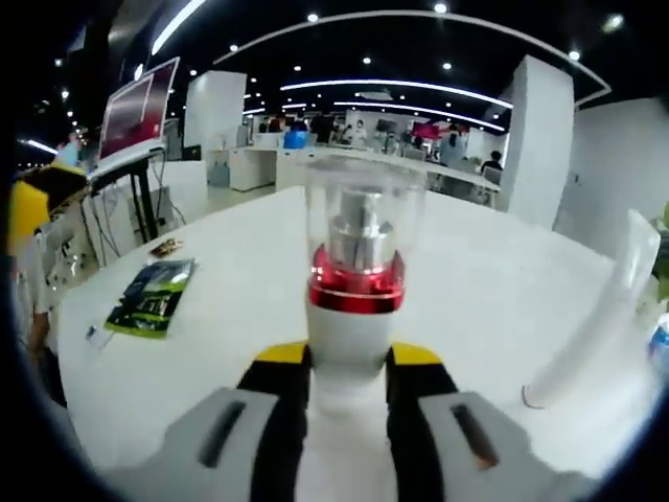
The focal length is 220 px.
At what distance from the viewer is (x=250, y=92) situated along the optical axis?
13.941 feet

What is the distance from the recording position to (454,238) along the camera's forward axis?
0.448 meters

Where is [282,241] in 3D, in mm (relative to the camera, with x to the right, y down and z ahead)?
(-110, -8, 370)

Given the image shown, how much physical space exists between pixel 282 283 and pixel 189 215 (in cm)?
189.1

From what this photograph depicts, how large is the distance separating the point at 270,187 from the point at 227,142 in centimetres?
132.9

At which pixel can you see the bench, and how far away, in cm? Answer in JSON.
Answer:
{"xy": [241, 273], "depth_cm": 27.5}

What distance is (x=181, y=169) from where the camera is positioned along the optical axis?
1.380 meters

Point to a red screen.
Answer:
(136, 111)

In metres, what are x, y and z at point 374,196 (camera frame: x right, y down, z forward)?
(0.009, -0.016, 0.068)

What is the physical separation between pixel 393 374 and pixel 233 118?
4859 mm

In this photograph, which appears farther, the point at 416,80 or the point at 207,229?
the point at 416,80

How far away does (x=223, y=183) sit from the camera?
346.3 centimetres

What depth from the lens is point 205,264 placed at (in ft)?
0.925

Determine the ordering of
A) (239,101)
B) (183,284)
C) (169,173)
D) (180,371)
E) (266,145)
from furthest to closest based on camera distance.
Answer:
(239,101) → (266,145) → (169,173) → (183,284) → (180,371)

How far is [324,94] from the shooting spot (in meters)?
4.651

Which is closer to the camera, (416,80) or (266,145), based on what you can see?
(266,145)

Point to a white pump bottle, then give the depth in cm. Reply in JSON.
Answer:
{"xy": [353, 282], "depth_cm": 7.5}

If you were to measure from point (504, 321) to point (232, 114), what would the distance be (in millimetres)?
4901

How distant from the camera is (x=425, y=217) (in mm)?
558

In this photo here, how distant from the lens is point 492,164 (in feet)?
9.718
